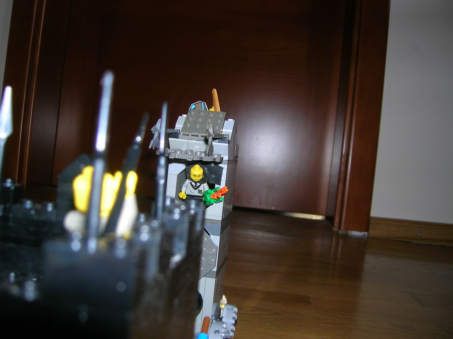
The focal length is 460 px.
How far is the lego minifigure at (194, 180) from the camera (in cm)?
37.1
